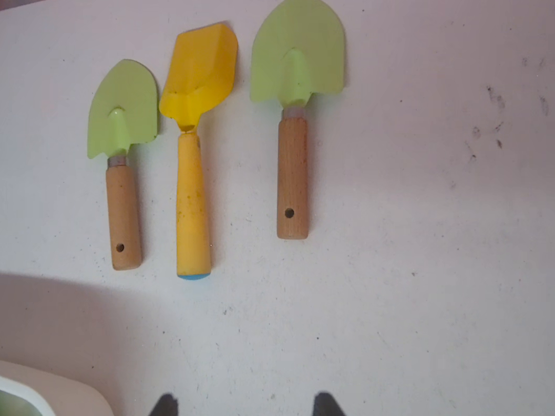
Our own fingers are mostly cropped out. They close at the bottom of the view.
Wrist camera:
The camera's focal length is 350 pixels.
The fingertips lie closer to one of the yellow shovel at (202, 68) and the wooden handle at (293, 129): the wooden handle.
